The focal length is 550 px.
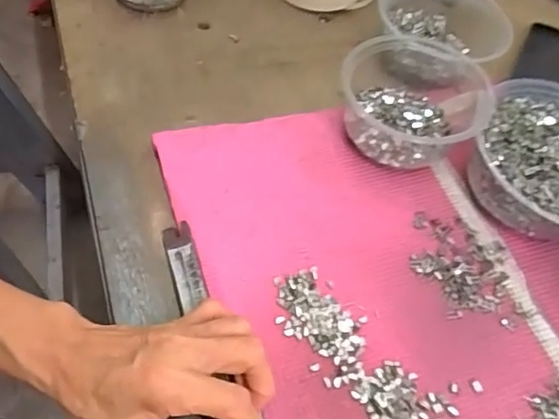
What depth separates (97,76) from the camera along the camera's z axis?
0.482 meters

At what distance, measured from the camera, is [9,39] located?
1323mm

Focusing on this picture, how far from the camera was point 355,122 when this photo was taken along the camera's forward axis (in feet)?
1.544

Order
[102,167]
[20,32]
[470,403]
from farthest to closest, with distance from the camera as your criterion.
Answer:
1. [20,32]
2. [102,167]
3. [470,403]

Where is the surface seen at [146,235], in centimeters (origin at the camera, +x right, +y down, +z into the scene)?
(-10.0, 1.9, 40.7)

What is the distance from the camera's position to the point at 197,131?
45.1 cm

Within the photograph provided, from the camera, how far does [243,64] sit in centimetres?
51.6

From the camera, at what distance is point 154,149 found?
1.429 ft

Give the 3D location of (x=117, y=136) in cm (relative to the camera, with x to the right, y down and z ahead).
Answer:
(-13.6, -6.2, 44.9)

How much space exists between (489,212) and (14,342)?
355 millimetres

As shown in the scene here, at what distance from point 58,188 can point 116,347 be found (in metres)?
0.769

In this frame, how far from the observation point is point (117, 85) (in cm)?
48.0

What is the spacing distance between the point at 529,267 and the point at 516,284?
2.0cm

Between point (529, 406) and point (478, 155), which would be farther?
point (478, 155)

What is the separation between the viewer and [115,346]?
316 millimetres

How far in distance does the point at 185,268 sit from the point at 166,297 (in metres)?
0.024

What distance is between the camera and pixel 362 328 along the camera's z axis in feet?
1.293

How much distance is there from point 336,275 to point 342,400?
87 millimetres

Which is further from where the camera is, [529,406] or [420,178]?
[420,178]

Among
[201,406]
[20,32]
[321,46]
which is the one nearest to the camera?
[201,406]

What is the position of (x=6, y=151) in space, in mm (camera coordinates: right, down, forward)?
(-478, -102, 911)

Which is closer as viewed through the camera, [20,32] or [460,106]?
[460,106]

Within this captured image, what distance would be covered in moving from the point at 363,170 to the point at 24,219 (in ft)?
3.067
